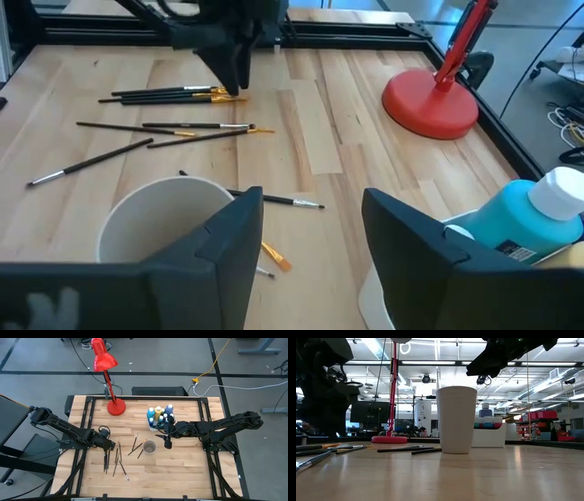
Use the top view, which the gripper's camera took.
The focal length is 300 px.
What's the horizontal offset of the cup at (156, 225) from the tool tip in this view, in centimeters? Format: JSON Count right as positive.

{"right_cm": -10.8}

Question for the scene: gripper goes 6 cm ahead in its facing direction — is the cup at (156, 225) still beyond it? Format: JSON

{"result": true}

